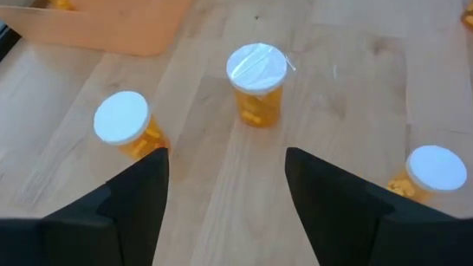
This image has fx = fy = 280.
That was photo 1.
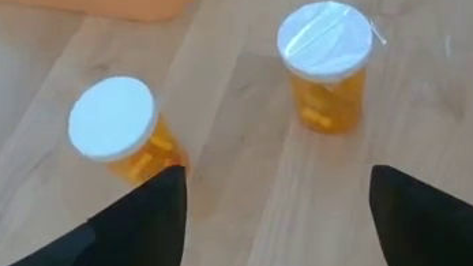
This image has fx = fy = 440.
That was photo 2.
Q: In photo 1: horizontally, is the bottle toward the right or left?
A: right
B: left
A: B: left
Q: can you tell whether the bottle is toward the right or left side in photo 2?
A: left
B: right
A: A: left
